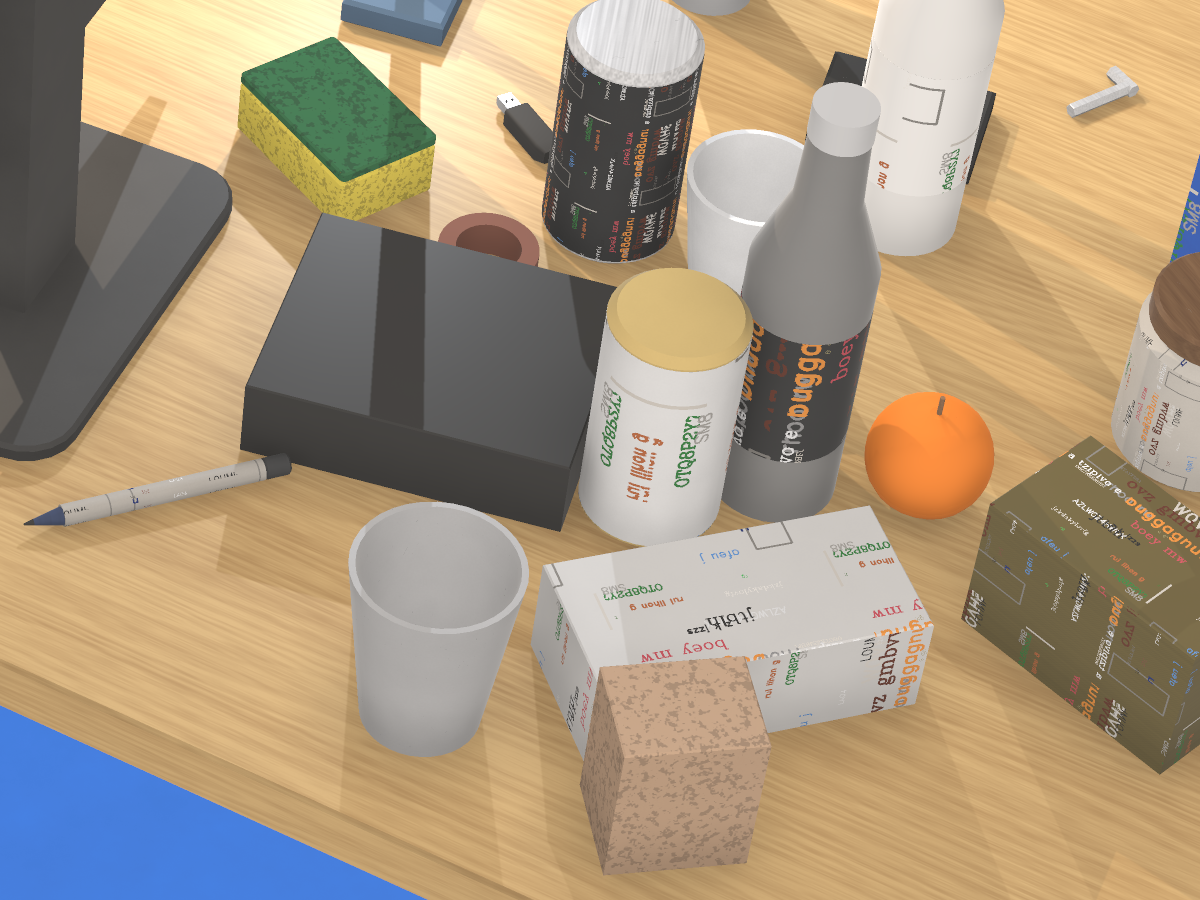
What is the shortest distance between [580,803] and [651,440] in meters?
0.17

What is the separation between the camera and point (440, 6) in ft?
7.71

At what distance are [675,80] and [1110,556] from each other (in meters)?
0.32

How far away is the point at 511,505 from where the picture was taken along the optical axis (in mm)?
2114

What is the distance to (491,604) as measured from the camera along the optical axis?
2008mm

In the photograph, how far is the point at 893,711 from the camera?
2.06m

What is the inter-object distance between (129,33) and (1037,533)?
0.57m

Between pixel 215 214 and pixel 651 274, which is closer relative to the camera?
pixel 651 274

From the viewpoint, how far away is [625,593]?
2.02 meters

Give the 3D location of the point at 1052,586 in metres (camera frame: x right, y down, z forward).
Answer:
(0.201, 0.061, 2.049)

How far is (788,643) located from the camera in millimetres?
2013

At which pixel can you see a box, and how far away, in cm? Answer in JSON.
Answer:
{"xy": [431, 372], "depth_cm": 212.2}

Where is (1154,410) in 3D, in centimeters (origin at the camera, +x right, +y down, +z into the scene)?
(25.9, -1.8, 215.6)

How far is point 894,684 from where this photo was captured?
2052 mm

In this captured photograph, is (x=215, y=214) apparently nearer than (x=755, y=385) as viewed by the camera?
No

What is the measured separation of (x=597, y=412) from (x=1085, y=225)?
13.73 inches

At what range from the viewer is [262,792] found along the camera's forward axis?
6.555ft
